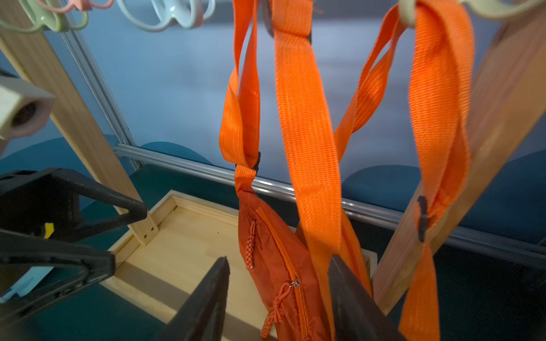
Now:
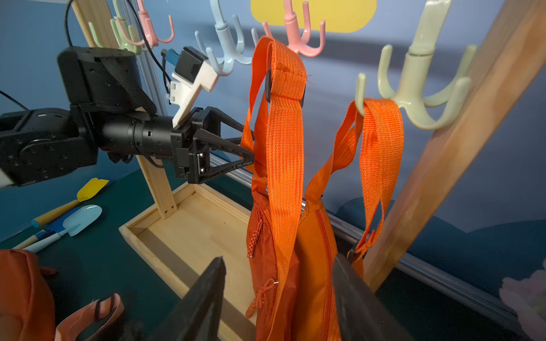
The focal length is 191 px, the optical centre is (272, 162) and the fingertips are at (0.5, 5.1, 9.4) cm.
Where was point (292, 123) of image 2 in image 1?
[305, 67]
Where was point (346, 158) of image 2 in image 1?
[364, 114]
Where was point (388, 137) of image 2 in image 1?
[458, 41]
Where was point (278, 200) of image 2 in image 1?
[304, 175]
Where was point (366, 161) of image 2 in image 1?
[418, 91]
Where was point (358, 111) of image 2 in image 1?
[402, 19]
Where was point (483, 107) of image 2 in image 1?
out of view
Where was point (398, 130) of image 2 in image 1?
[467, 32]
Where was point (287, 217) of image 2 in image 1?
[320, 195]
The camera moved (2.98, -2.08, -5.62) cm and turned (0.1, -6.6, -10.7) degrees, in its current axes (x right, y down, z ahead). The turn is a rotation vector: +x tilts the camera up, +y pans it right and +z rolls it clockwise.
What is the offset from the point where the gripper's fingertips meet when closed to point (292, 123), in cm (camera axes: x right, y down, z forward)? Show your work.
In image 1: (305, 67)
Lens distortion: small
Without the rotation = (305, 67) rotated by (-0.1, 6.6, 10.7) degrees = (346, 74)
Parallax in x = 346 − 292 = 54 px
Pixels from centre = 346 − 272 = 74 px
Depth = (focal length × move right − pixels from centre × move ahead) / parallax = (191 × 2.98 − 74 × (-5.62)) / 54 = (569.18 − (-415.88)) / 54 = 985.06 / 54 = 18.2 cm
Right of the camera ≈ 1.9 cm
Down from the camera ≈ -3.4 cm
Offset = (right, down, depth) − fingertips = (1.9, -3.4, 18.2) − (0.5, 5.1, 9.4) = (1.4, -8.5, 8.8) cm
Would closing now pinch that exact spot? no
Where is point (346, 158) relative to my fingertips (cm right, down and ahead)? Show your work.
In image 1: (364, 114)
Lens distortion: small
Without the rotation = (364, 114) rotated by (-0.1, 6.6, 10.7) degrees = (401, 132)
Parallax in x = 401 − 346 = 55 px
Pixels from centre = 401 − 272 = 129 px
Depth = (focal length × move right − pixels from centre × move ahead) / parallax = (191 × 2.98 − 129 × (-5.62)) / 55 = (569.18 − (-724.98)) / 55 = 1294.16 / 55 = 23.5 cm
Right of the camera ≈ 9.1 cm
Down from the camera ≈ -0.3 cm
Offset = (right, down, depth) − fingertips = (9.1, -0.3, 23.5) − (0.5, 5.1, 9.4) = (8.6, -5.4, 14.1) cm
Would closing now pinch that exact spot? no
